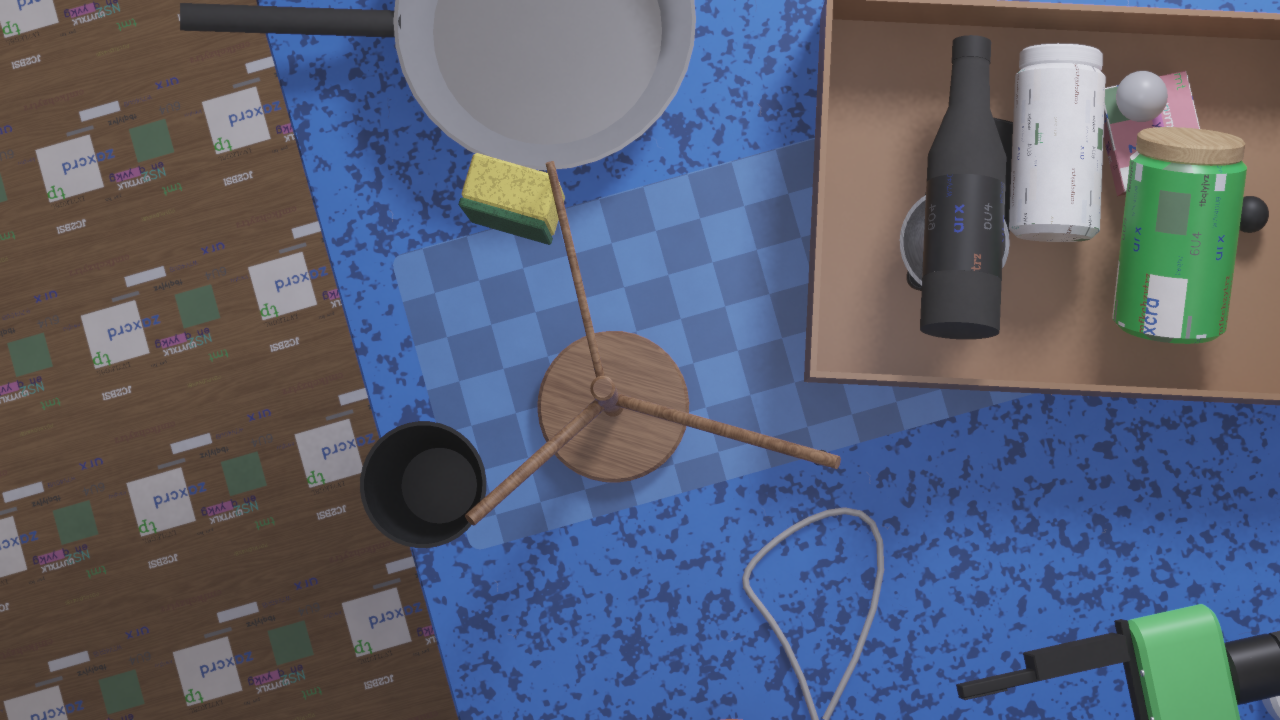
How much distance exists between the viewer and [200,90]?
265.7cm

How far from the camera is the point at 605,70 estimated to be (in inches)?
69.31

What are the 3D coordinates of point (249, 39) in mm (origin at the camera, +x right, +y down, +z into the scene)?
(-478, -392, 2660)

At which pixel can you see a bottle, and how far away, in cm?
(965, 206), 163.7 cm

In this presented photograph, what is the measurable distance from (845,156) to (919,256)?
0.335 ft

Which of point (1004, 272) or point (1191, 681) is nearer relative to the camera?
point (1191, 681)

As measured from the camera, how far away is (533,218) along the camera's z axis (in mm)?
1434

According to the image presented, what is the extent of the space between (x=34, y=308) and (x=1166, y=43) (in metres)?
1.474

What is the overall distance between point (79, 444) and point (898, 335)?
1260 millimetres

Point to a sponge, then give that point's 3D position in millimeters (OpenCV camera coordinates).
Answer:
(509, 199), at (-86, -106, 1434)

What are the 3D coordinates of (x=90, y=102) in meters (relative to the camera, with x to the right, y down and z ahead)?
(-0.672, -0.315, 2.658)

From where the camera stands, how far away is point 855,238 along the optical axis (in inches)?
68.91

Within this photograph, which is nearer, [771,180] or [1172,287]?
[1172,287]

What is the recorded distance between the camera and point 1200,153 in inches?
63.89

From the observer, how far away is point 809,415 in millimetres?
1745

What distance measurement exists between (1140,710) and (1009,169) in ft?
1.477

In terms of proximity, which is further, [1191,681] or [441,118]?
[441,118]

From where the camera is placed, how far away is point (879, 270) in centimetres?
174.8

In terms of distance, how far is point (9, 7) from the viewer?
104.97 inches
